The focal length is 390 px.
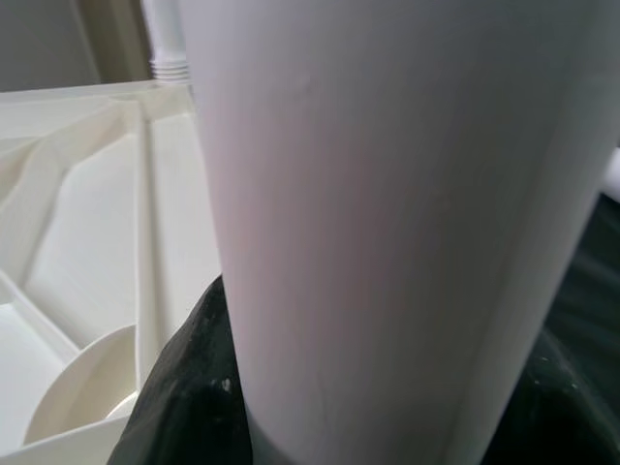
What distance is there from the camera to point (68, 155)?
11.53 inches

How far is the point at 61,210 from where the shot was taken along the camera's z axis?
0.23 metres

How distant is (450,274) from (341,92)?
1.06 inches

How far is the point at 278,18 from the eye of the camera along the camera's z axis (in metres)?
0.04

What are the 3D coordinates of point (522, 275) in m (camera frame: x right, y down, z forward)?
(0.034, 0.008, 0.063)

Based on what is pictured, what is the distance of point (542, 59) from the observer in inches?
1.64

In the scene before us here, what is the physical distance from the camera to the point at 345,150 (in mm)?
44

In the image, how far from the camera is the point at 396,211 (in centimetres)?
4.6

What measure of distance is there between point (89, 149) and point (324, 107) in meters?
0.32

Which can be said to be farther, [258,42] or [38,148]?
[38,148]

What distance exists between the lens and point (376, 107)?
0.04 m

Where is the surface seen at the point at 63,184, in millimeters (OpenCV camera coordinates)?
(-163, -28, 255)

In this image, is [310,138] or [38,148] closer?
[310,138]

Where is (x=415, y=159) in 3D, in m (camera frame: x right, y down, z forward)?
(0.012, -0.008, 0.044)

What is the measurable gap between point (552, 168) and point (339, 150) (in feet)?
0.11

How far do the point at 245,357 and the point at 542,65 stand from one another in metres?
0.05

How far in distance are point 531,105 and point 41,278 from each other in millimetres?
198

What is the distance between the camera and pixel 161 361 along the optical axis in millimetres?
63

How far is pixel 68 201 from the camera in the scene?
0.23 m
